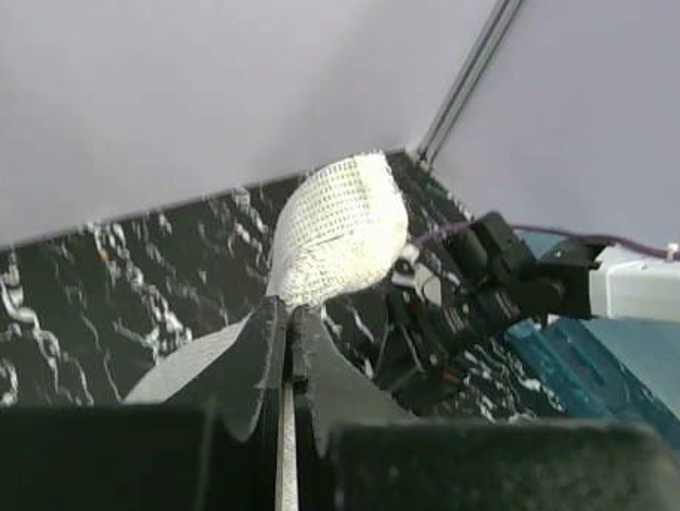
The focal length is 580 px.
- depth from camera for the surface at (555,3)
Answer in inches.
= 35.2
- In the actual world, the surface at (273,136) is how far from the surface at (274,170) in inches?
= 3.1
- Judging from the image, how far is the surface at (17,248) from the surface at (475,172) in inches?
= 30.6
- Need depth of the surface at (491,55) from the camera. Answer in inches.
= 39.1
